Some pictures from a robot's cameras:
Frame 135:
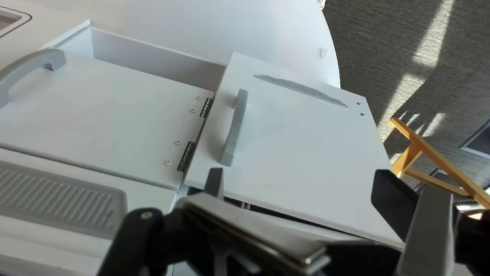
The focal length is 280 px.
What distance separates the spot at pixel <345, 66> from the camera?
51.2 inches

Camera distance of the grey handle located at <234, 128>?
11.7 inches

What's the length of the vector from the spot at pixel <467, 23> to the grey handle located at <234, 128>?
50.8 inches

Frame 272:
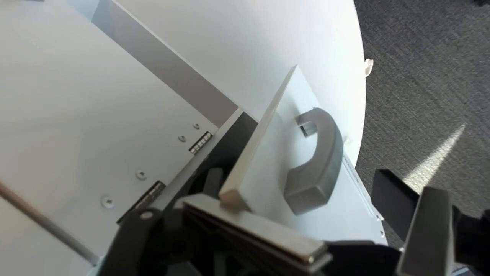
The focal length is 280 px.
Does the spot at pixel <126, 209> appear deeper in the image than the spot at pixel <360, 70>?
no

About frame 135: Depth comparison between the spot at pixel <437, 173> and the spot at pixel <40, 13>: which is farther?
the spot at pixel <437, 173>

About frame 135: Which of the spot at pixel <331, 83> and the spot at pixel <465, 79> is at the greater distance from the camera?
the spot at pixel <465, 79>

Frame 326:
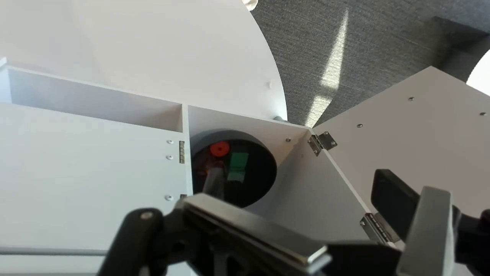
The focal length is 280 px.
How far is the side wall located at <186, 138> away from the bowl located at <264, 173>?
7.4 inches

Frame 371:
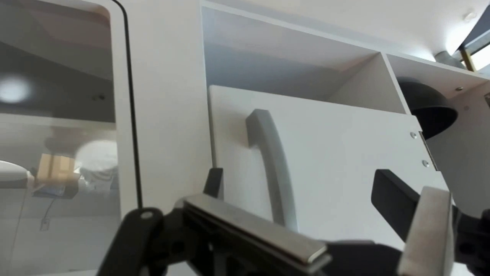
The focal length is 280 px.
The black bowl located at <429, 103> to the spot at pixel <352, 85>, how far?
4.1 inches

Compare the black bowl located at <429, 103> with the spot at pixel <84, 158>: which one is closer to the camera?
the spot at pixel <84, 158>

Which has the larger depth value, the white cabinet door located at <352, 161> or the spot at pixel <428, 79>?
the spot at pixel <428, 79>

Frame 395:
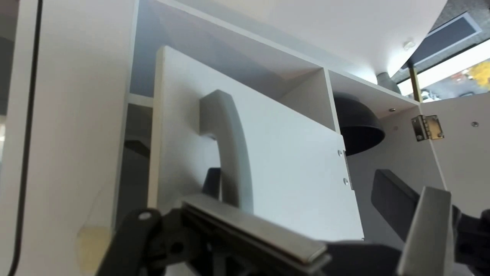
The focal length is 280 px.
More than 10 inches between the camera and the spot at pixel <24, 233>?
no

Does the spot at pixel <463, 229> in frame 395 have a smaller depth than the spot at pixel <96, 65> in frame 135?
yes

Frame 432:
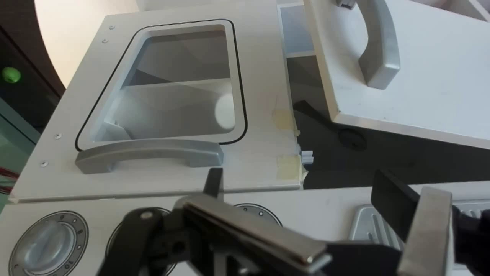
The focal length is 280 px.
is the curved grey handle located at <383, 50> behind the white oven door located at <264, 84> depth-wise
no

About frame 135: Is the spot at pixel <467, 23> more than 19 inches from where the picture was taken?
yes

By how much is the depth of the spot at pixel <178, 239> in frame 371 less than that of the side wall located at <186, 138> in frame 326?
10.7 inches

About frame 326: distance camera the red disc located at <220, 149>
20.4 inches

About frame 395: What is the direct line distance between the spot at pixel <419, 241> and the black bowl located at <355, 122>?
13.1 inches

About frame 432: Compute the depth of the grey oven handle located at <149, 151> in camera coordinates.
8.9 inches

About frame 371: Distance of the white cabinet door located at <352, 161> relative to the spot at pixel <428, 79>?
11.1 inches

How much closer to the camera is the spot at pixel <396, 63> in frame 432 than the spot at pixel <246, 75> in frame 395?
8.1 inches

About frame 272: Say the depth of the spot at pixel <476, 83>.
39.5 inches

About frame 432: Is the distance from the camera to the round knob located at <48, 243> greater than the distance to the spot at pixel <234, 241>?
yes

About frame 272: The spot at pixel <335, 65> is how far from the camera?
16.1 inches

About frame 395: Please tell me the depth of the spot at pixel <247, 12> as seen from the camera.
13.6 inches

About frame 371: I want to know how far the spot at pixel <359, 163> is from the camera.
10.0 inches

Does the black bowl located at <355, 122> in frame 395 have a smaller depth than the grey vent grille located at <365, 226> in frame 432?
no

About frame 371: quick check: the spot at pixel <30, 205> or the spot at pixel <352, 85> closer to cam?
the spot at pixel <30, 205>

